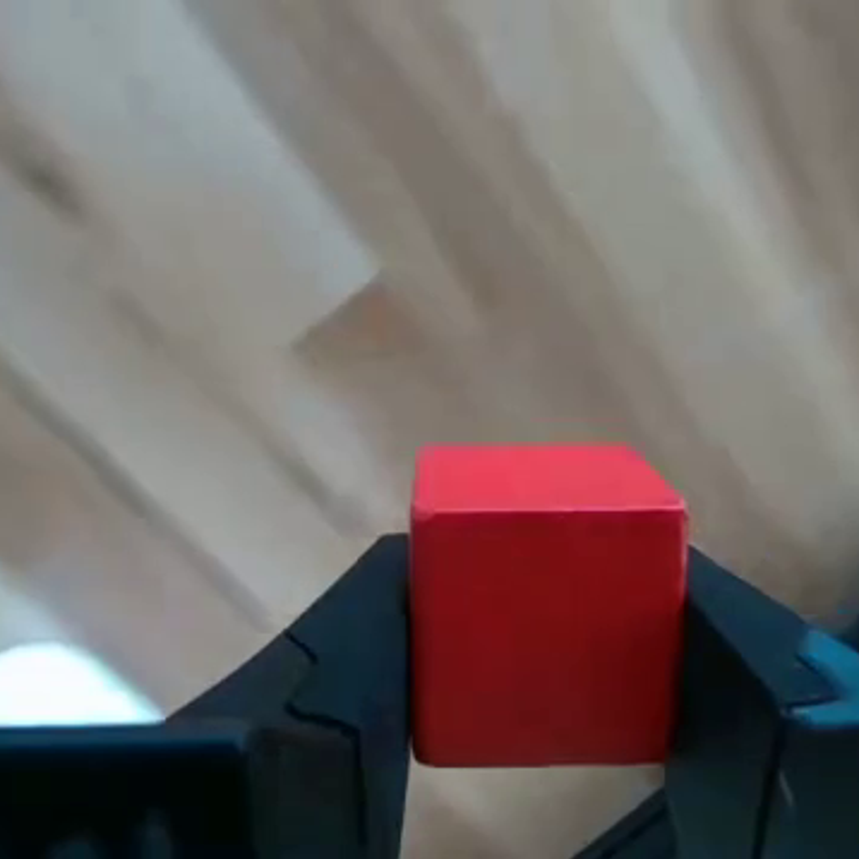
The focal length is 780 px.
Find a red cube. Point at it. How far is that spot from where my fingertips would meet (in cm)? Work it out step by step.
Where the fingertips would meet: at (524, 567), depth ≈ 10.9 cm
Red cube: at (548, 603), depth ≈ 8.2 cm
Ahead = object depth - fingertip depth = 8.2 - 10.9 = -2.7 cm
Right of the fingertips ≈ 0.0 cm
Down from the fingertips ≈ -0.1 cm
Total distance = sqrt(ahead^2 + right^2 + down^2) = sqrt((-2.7)^2 + 0.0^2 + (-0.1)^2) = 2.7 cm
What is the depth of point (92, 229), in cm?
19.4
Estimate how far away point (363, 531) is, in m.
0.23
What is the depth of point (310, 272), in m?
0.21
